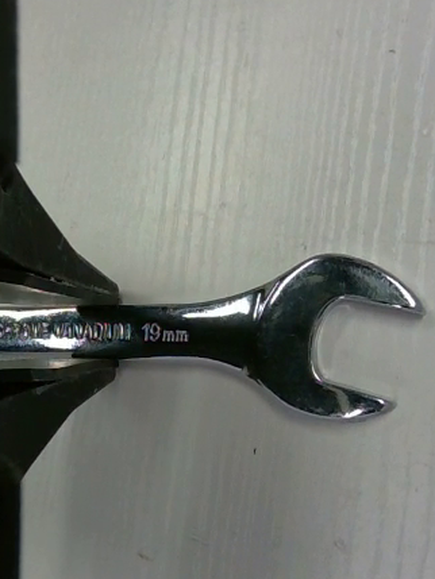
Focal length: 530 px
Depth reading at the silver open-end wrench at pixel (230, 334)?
12.9 centimetres
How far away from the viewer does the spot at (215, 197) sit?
14.0 centimetres
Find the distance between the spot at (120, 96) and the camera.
15.4 centimetres
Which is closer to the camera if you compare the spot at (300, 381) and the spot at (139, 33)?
the spot at (300, 381)
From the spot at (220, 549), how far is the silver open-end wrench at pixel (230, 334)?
5.3 centimetres
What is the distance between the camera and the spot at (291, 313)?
12.5 centimetres
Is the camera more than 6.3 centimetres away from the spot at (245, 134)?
yes
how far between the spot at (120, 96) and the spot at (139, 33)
1.9 centimetres
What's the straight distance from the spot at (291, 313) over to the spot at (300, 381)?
1.6 centimetres
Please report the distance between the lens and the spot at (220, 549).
12.7 centimetres
